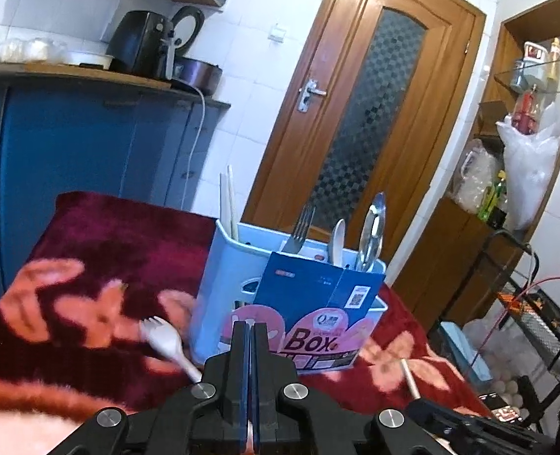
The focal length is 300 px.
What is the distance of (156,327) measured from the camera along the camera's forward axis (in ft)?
0.793

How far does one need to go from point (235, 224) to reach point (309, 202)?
4.416ft

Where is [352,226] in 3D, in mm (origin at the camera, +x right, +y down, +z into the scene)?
(392, -7, 1612)

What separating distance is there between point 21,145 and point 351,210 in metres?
1.465

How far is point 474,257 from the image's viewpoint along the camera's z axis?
0.952 m

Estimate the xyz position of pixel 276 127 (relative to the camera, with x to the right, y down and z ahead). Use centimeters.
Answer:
(-1.0, -50.6, 148.8)

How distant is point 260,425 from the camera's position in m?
0.063

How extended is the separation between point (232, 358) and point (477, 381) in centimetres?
64.6

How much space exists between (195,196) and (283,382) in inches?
65.83

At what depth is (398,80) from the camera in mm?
1345

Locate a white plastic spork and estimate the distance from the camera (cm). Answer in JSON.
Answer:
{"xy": [166, 344], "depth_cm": 23.4}

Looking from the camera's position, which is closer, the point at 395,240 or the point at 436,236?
the point at 436,236

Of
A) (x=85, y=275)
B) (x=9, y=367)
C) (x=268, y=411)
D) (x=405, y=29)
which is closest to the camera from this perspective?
(x=268, y=411)

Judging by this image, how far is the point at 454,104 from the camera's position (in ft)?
4.363

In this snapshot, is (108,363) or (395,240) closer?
(108,363)

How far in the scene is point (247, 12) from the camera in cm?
131.5

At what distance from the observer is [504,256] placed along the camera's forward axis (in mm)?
695

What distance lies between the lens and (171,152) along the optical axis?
1.137 metres
